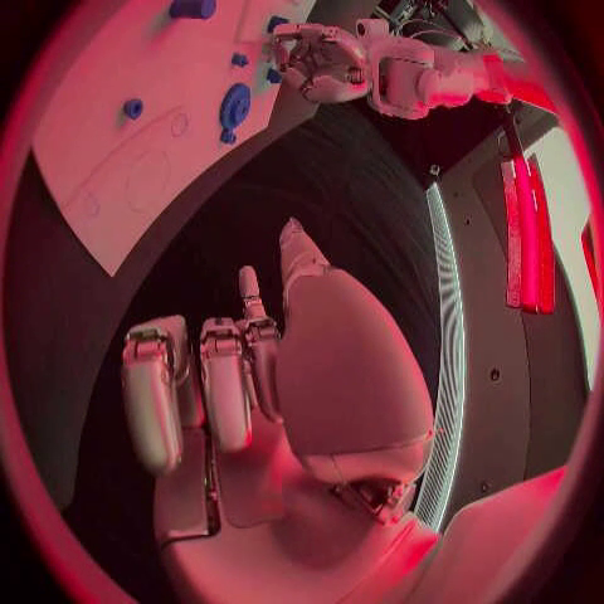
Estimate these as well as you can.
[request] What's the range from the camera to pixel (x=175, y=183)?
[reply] 0.181 m.
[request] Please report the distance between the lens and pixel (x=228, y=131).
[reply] 0.208 m.
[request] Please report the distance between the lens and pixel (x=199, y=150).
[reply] 0.188 m.
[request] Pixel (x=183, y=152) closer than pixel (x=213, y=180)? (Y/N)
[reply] Y.
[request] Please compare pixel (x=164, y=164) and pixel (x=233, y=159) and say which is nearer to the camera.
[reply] Pixel (x=164, y=164).
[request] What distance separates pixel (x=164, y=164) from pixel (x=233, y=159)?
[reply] 0.202 m.
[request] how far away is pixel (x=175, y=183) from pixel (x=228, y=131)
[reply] 0.109 m.
